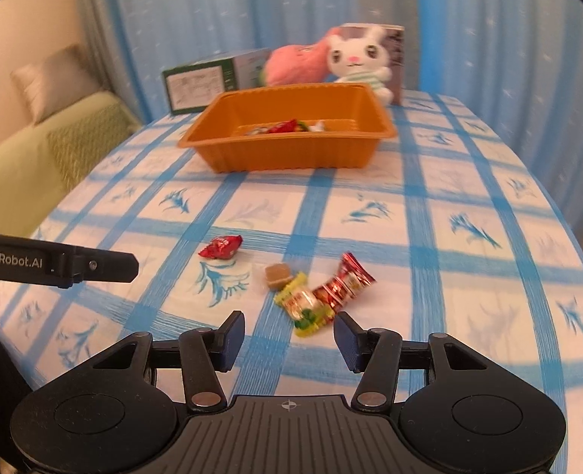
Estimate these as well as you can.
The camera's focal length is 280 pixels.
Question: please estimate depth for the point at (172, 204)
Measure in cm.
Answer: Roughly 33.9 centimetres from the viewpoint.

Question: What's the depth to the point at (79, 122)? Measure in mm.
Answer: Its depth is about 945 millimetres.

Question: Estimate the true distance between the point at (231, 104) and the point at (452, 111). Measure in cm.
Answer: That's roughly 48.4 centimetres.

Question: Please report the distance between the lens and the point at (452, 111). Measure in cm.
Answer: 52.9 centimetres.

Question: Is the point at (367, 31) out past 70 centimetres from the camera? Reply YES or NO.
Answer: NO

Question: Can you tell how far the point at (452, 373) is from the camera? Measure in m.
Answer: Roughly 0.060 metres from the viewpoint.

